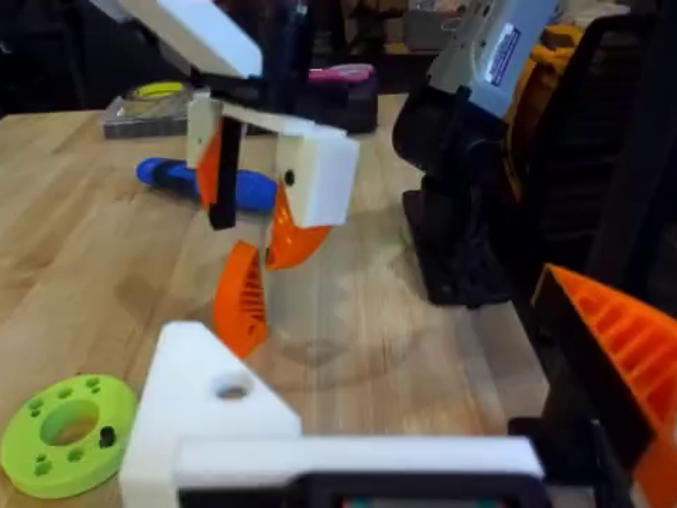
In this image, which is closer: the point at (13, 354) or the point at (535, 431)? point at (535, 431)
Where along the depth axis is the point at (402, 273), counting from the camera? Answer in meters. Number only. 0.496
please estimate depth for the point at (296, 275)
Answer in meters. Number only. 0.494
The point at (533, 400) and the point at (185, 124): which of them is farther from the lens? point at (185, 124)
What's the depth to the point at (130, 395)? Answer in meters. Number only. 0.355
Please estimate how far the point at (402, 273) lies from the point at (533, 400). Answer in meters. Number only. 0.169
